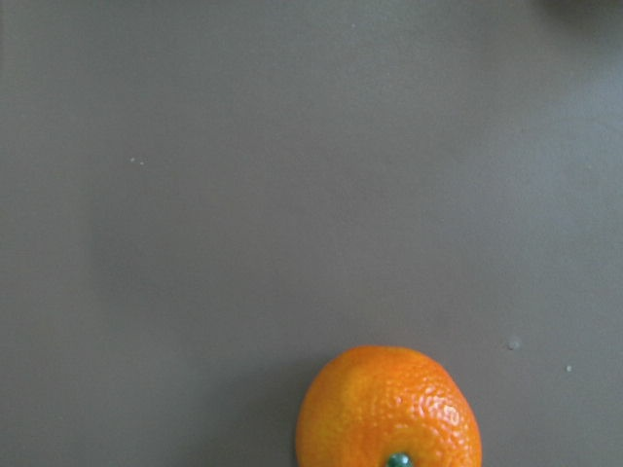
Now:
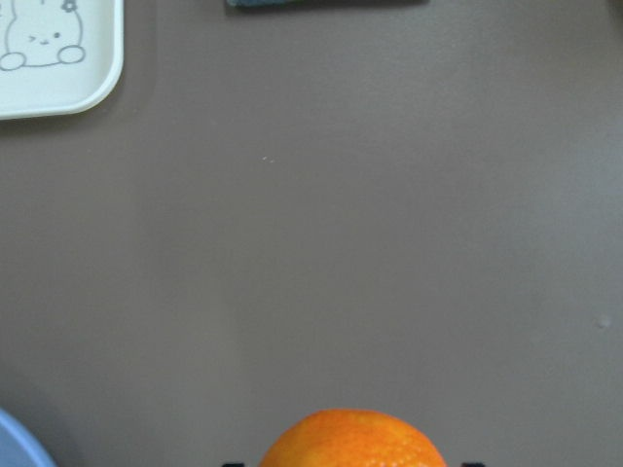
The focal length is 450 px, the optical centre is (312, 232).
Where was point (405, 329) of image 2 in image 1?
[293, 355]
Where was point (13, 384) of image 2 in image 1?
out of view
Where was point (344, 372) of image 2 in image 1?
[225, 406]
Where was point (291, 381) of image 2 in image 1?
[166, 420]
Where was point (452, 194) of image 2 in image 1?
[344, 201]
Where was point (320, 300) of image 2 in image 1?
[198, 326]
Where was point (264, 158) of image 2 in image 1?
[129, 161]
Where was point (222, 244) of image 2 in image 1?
[82, 264]
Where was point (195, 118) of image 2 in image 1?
[46, 114]
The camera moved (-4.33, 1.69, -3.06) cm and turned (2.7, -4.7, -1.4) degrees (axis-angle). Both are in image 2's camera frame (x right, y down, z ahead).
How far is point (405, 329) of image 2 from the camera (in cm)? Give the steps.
Same point in image 1: (293, 355)
Lens distortion: small
Without the rotation = (293, 355) rotated by (-2.7, 4.7, 1.4) degrees = (327, 378)
Parallax in x = 327 - 405 = -78 px
Pixels from centre = 327 - 312 = 15 px
Depth = (focal length * move right - pixels from centre * move ahead) / parallax = (450 * (-4.33) - 15 * (-3.06)) / (-78) = (-1948.5 - (-45.9)) / (-78) = -1902.6 / (-78) = 24.4 cm
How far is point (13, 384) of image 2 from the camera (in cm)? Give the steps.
Same point in image 1: out of view, so can't triangulate
Depth by eye: about 26.8 cm
